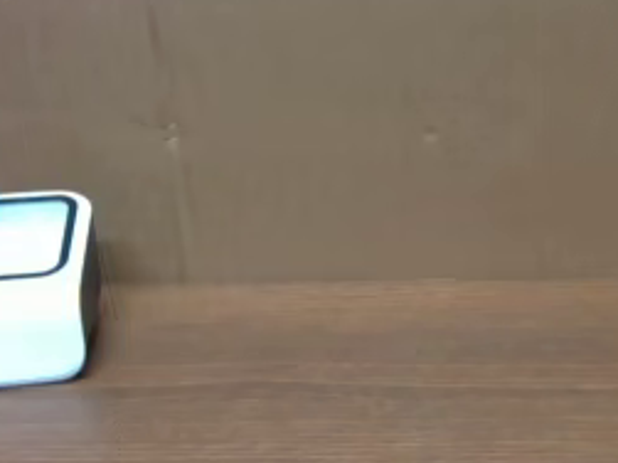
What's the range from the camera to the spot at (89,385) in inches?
20.4 in
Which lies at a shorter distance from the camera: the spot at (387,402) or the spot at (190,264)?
the spot at (387,402)
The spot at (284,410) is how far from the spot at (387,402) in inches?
2.4 in
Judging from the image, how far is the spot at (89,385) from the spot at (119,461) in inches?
3.6 in
